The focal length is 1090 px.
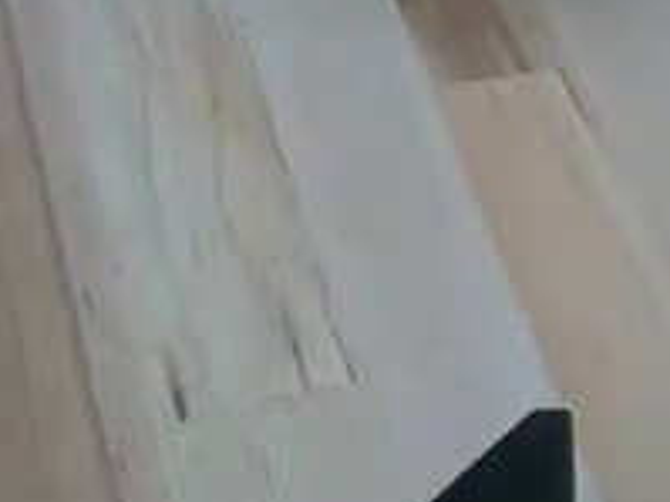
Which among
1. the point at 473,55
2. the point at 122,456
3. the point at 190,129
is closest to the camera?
the point at 122,456

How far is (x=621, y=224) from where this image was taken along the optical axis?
0.28 m

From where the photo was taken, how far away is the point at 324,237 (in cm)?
27.0

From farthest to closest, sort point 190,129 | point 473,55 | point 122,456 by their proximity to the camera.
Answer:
point 473,55
point 190,129
point 122,456

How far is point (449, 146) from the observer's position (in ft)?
0.95

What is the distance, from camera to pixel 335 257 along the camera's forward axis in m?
0.27

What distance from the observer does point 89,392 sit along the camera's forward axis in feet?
0.80

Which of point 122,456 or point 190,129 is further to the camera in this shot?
point 190,129

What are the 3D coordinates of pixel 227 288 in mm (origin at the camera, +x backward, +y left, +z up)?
(-260, 23, -9)

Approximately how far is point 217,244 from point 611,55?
13.0cm

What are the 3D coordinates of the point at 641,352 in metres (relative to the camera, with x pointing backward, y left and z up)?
(-0.262, -0.075, -0.025)

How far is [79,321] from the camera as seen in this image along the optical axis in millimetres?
252

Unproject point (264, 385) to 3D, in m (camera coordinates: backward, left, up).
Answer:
(-0.248, 0.014, -0.030)

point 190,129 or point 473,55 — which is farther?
point 473,55

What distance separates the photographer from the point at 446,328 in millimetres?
260

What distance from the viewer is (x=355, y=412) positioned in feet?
0.81

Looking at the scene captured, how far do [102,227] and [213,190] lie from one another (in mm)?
27

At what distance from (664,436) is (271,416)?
9.1 cm

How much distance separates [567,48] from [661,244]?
2.68 inches

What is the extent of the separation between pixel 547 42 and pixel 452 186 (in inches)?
2.43

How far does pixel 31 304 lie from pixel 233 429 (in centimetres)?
5.2

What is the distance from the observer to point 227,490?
235 millimetres
